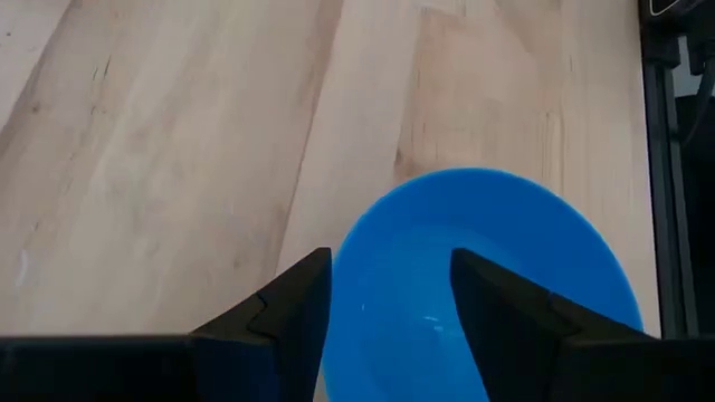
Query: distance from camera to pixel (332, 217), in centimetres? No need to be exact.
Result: The camera is 18 centimetres from pixel (332, 217).
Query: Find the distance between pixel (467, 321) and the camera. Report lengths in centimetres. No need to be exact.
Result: Around 9 centimetres.
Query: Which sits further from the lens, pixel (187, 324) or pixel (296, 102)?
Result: My answer is pixel (296, 102).
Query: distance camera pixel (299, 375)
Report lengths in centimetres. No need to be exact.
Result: Somewhere near 7 centimetres.
